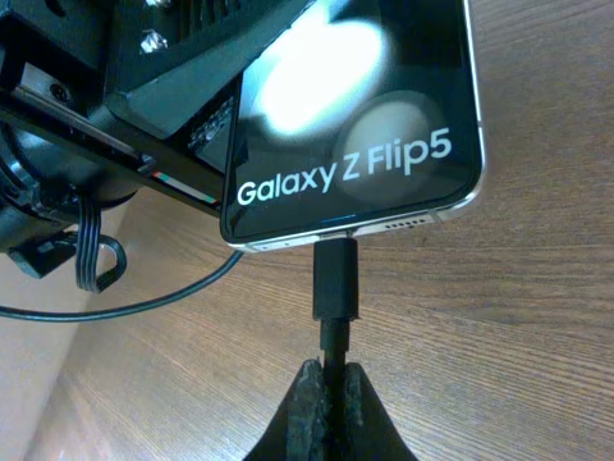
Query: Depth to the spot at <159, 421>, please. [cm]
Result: about 40.1 cm
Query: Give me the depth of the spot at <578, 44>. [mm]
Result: about 216 mm
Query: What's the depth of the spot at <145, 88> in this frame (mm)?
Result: about 129 mm
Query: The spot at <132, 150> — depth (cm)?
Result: about 15.0 cm
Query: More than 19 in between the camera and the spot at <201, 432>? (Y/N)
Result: N
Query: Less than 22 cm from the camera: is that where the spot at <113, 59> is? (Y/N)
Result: Y
